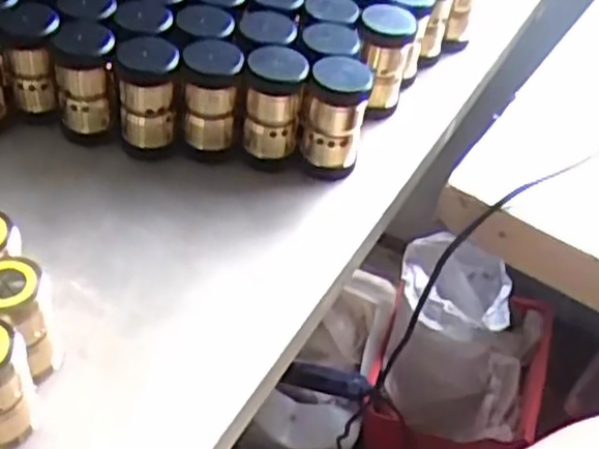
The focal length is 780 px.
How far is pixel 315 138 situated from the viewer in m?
0.565

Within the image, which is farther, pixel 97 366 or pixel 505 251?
pixel 505 251

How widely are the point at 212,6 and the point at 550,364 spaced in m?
0.764

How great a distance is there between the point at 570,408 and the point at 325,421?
33.6cm

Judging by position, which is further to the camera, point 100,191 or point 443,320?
point 443,320

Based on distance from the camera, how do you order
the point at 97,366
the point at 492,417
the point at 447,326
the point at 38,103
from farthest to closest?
the point at 492,417 > the point at 447,326 > the point at 38,103 > the point at 97,366

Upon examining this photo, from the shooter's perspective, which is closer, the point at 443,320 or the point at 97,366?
the point at 97,366

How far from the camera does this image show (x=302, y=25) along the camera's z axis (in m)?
0.572

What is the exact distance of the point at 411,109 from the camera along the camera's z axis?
66.8cm

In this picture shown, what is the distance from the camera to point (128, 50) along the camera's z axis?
54.2cm

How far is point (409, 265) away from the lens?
3.730 feet

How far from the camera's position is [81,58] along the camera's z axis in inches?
21.00

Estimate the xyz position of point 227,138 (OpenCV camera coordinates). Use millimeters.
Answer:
(-53, -64, 572)

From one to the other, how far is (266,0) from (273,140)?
0.105 metres

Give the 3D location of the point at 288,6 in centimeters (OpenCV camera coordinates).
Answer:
(-0.8, -16.0, 57.2)

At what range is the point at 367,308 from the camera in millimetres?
1266

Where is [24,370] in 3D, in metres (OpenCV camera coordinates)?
(-0.146, 0.078, 0.408)

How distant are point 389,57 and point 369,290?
0.714 m

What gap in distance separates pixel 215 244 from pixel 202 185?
0.053 metres

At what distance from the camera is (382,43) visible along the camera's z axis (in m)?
0.573

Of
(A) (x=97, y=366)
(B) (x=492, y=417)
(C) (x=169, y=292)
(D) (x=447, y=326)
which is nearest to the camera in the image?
(A) (x=97, y=366)

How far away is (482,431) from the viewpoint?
1175 millimetres

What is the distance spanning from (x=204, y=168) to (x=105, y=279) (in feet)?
0.396
